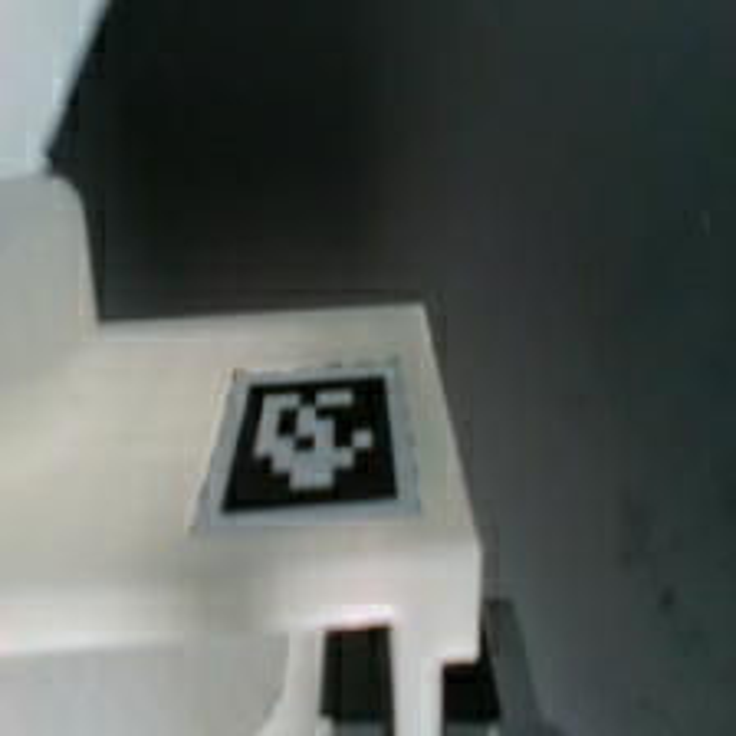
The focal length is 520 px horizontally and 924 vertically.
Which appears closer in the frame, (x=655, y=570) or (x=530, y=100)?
(x=530, y=100)

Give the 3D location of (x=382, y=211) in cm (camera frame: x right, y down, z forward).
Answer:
(0.2, -2.1, 13.0)

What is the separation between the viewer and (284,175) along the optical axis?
0.415 ft

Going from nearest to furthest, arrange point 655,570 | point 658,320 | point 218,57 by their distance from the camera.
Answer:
point 218,57 < point 658,320 < point 655,570

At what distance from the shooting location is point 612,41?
12.0 cm

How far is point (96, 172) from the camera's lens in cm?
12.5

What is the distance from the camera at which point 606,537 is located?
164mm

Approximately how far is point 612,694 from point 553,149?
0.120 meters

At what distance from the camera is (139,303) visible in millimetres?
135

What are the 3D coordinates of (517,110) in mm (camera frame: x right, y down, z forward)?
(34, -34, 124)

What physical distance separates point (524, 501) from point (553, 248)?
47 mm

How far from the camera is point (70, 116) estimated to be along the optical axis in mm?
121

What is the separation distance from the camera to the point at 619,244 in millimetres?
135

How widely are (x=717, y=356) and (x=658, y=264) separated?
0.027 metres

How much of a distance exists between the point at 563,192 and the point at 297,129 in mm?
66

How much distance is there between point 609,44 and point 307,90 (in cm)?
7.0

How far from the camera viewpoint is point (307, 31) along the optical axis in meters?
0.117

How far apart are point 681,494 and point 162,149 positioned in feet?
0.518

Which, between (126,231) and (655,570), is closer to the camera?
(126,231)

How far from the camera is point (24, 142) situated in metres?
0.122

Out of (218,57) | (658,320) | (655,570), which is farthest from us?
(655,570)

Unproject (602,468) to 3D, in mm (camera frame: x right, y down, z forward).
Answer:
(69, 18, 156)

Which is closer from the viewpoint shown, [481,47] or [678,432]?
[481,47]
